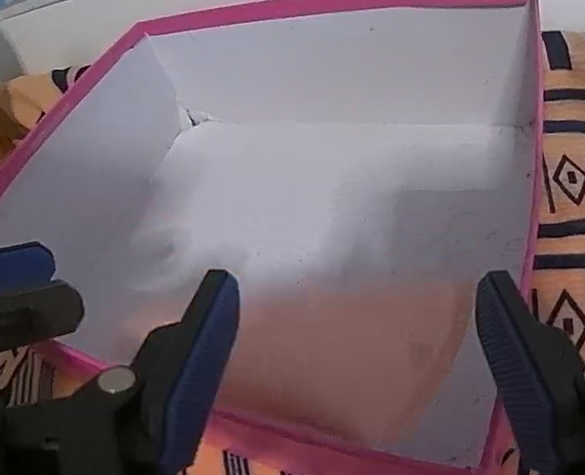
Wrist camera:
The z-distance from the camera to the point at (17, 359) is 31.8 cm.
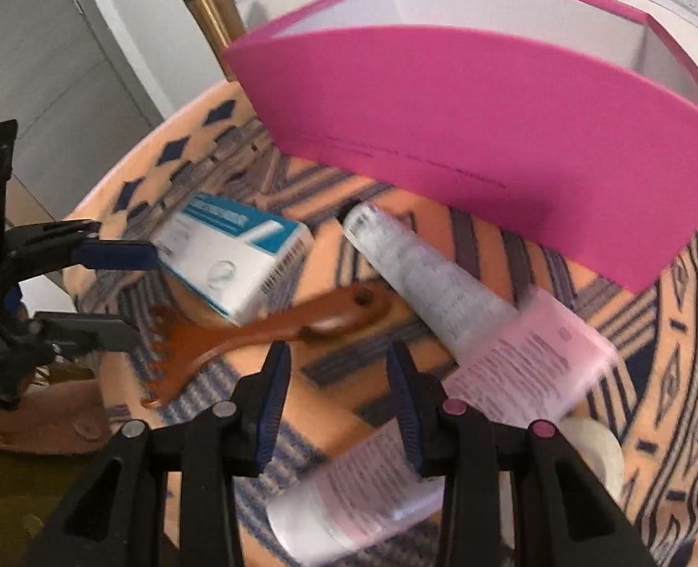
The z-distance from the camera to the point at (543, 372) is 9.5 cm.
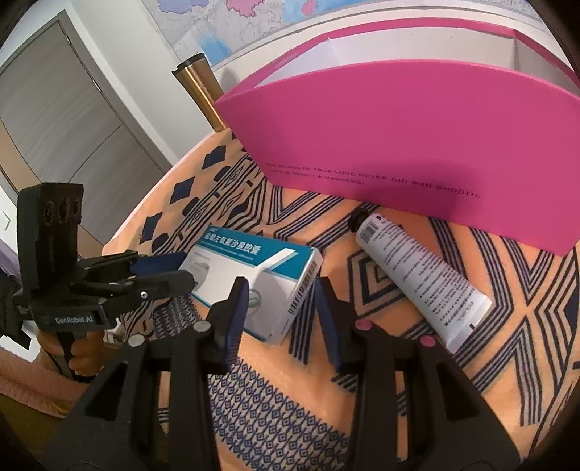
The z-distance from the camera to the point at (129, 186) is 112.7 cm.
